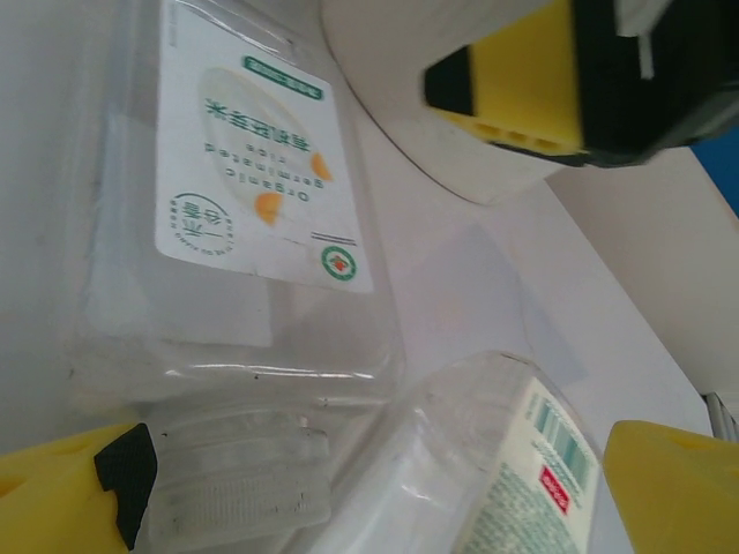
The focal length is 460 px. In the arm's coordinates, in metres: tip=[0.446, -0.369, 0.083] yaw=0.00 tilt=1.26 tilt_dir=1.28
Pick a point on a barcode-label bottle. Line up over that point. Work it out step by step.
Barcode-label bottle: pixel (525, 463)
Spot straight below the gripper: (254, 496)
Gap right in the picture ≈ 0.047 m
Gap up in the picture ≈ 0.005 m
Picture right, in the arm's axes = (cos(yaw), sin(yaw)) = (cos(0.00), sin(0.00)) = (1.000, 0.000)
Picture up, in the arm's axes = (-sin(yaw), cos(yaw)) = (0.000, 1.000)
Move = gap right · picture right + gap up · picture up = 0.047 · (1.000, 0.000) + 0.005 · (0.000, 1.000) = (0.047, 0.005) m
Goal = tip + move = (0.446, -0.369) + (0.047, 0.005) = (0.493, -0.364) m
Distance to move = √(0.047² + 0.005²) = 0.047 m
Already lined up (within 0.02 m)? 0.047 ≥ 0.02, so no
